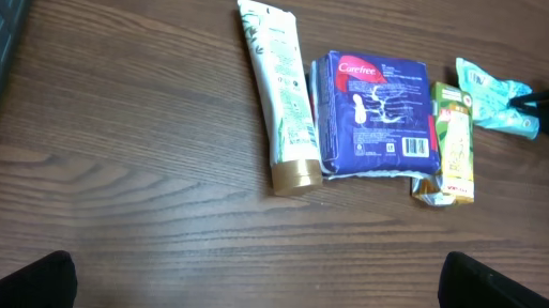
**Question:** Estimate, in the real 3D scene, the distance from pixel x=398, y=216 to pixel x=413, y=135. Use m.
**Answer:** ~0.098 m

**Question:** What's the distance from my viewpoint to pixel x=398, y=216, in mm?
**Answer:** ~401 mm

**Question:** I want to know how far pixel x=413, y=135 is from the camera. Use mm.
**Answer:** ~361 mm

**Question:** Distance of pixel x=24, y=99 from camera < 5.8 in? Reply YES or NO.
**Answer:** NO

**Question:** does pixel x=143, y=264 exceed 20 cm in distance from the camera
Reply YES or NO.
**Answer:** YES

